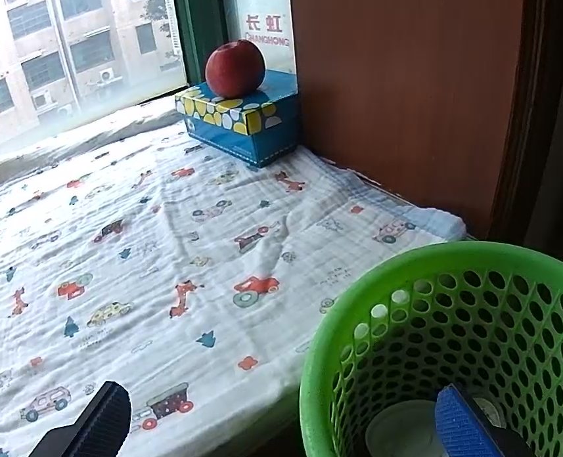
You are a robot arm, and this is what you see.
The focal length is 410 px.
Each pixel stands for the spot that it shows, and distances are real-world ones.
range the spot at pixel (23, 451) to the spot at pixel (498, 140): 48.8 cm
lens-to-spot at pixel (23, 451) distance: 24.2 cm
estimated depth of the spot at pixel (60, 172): 67.7 cm
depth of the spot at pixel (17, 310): 38.9 cm
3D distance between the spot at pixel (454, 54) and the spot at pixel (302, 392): 31.1 cm
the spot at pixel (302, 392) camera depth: 21.8 cm
